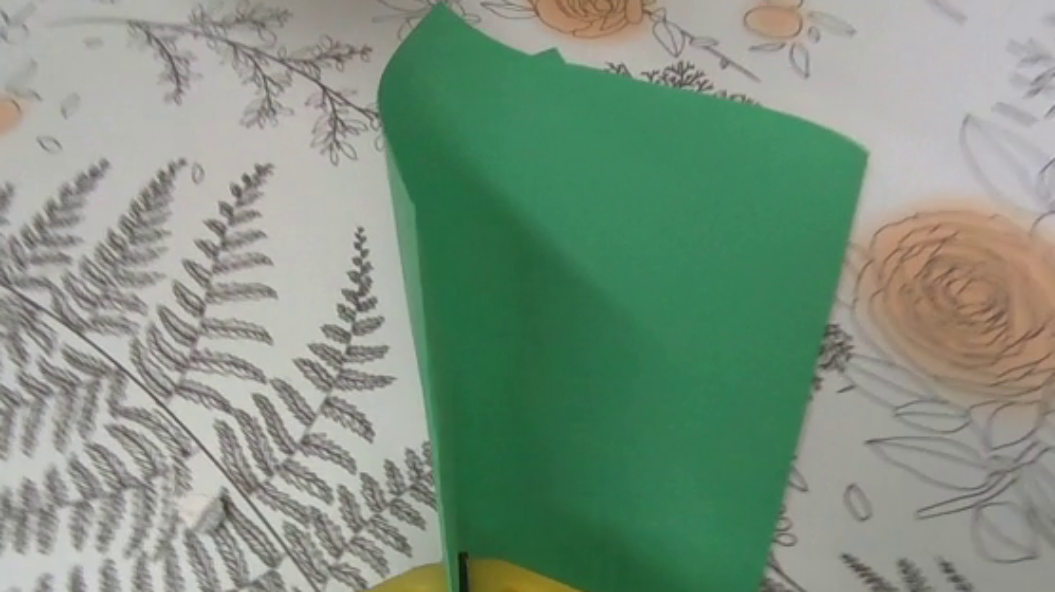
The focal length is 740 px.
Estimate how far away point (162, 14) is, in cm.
19.0
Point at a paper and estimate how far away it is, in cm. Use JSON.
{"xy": [623, 245], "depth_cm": 13.5}
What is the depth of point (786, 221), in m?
0.138
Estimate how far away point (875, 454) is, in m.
0.118
